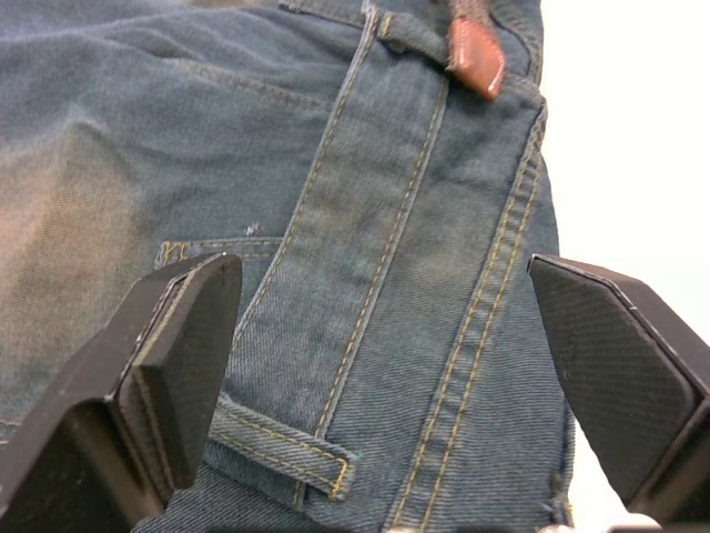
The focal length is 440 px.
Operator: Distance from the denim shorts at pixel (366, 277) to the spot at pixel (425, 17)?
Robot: ~0.153 m.
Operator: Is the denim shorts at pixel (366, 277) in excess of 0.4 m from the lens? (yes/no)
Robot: No.
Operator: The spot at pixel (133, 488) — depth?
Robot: ~0.063 m.
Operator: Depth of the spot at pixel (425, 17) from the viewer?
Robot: ~0.239 m.
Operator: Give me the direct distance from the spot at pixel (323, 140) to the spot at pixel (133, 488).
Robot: ~0.170 m.
